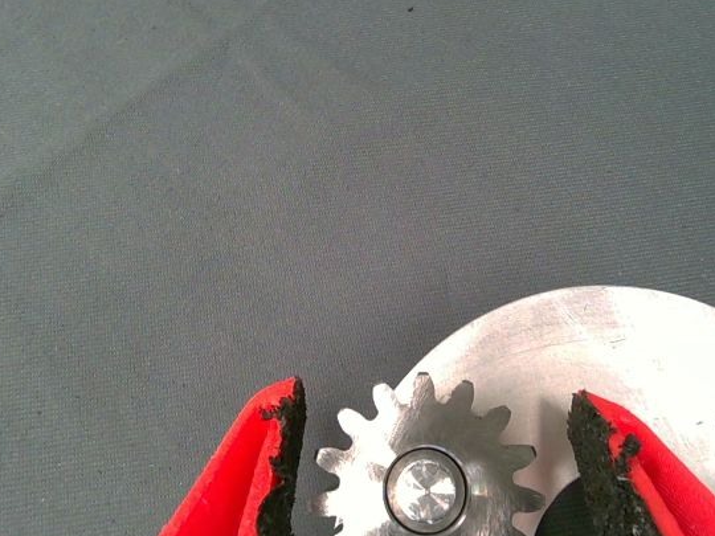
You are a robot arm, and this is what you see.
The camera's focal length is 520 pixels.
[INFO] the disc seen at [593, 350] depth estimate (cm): 11.9
